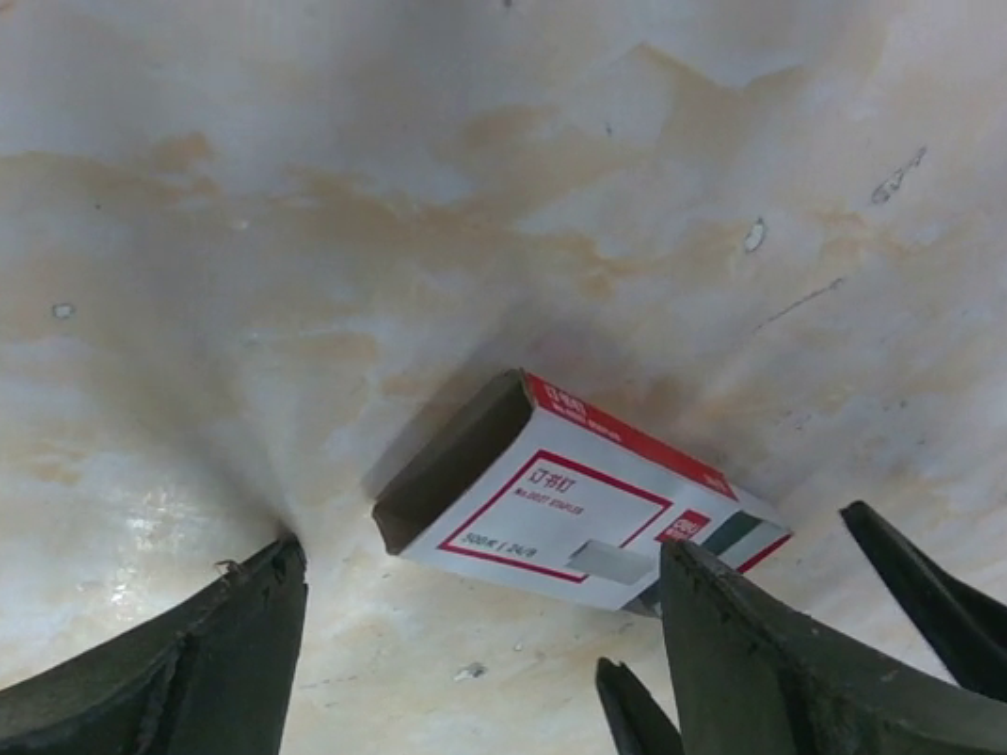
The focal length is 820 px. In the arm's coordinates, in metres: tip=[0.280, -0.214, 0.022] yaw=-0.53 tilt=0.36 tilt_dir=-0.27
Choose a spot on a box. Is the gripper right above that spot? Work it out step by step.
Box: at (539, 499)
Going straight down, the gripper lands at: (478, 557)
Error right in the picture ~ 0.011 m
Error up in the picture ~ 0.013 m
Picture right, in the arm's axes = (cos(yaw), sin(yaw)) = (cos(-0.53), sin(-0.53)) = (0.863, -0.506)
Picture up, in the arm's axes = (-sin(yaw), cos(yaw)) = (0.506, 0.863)
Move = error right * picture right + error up * picture up = 0.011 * (0.863, -0.506) + 0.013 * (0.506, 0.863) = (0.016, 0.006) m
Target = tip + move = (0.280, -0.214) + (0.016, 0.006) = (0.296, -0.208) m
Length of the move = sqrt(0.016**2 + 0.006**2) = 0.017 m
Lined up (within 0.02 m)? 0.017 < 0.02, so yes
